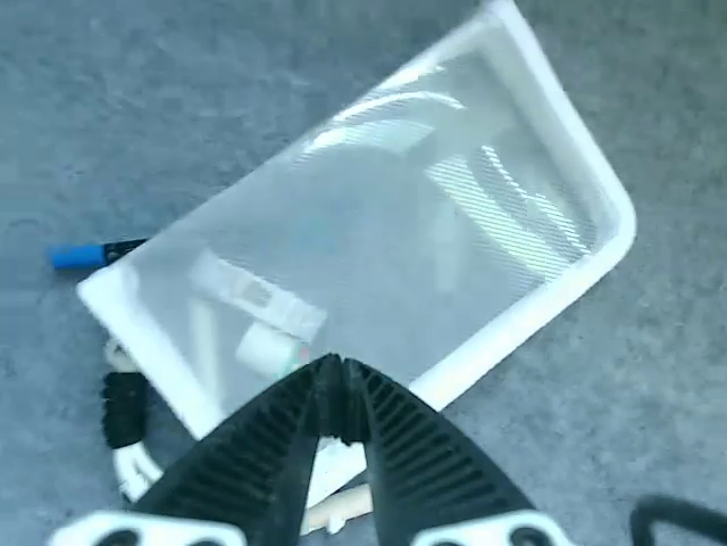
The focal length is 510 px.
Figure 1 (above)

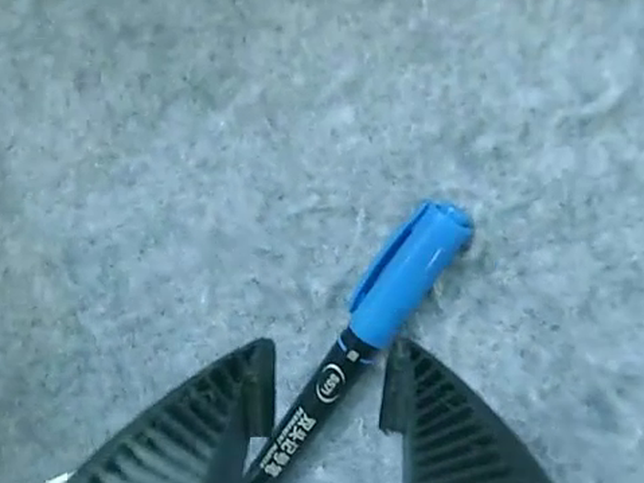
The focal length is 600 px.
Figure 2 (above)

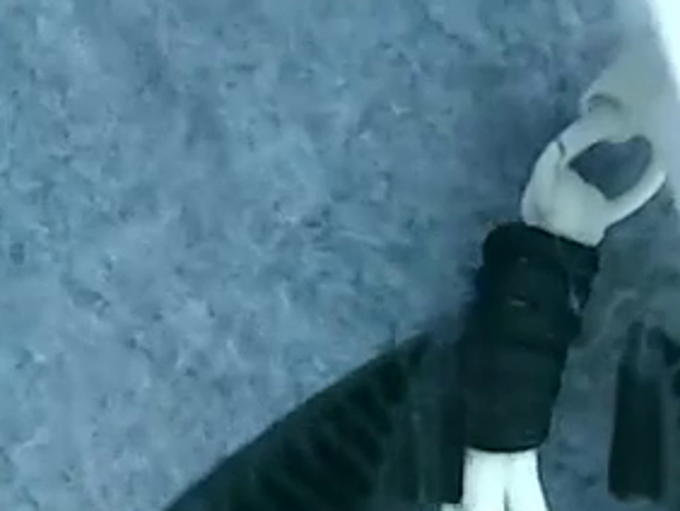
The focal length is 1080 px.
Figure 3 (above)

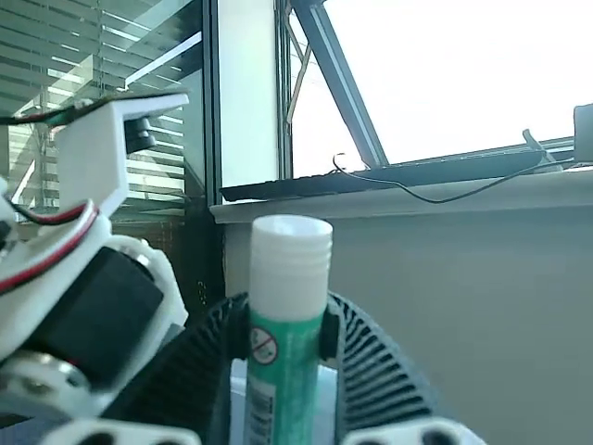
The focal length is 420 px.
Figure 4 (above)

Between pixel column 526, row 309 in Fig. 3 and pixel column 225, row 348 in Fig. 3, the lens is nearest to pixel column 526, row 309 in Fig. 3.
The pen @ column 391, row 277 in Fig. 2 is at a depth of 15.7 centimeters.
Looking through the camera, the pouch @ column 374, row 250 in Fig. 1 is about 24.3 centimeters away.
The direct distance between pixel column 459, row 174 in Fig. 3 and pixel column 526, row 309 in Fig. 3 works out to 2.9 centimeters.
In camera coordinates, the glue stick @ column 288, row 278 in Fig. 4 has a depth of 10.5 centimeters.
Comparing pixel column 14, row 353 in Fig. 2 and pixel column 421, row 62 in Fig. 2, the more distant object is pixel column 14, row 353 in Fig. 2.
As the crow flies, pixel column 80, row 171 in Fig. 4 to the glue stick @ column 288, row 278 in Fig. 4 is 8.8 centimeters.
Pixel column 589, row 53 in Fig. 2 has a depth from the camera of 14.1 centimeters.
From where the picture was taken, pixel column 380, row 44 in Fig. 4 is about 88.2 centimeters away.
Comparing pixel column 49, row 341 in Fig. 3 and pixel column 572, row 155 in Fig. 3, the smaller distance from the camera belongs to pixel column 572, row 155 in Fig. 3.
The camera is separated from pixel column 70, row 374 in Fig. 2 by 22.3 centimeters.
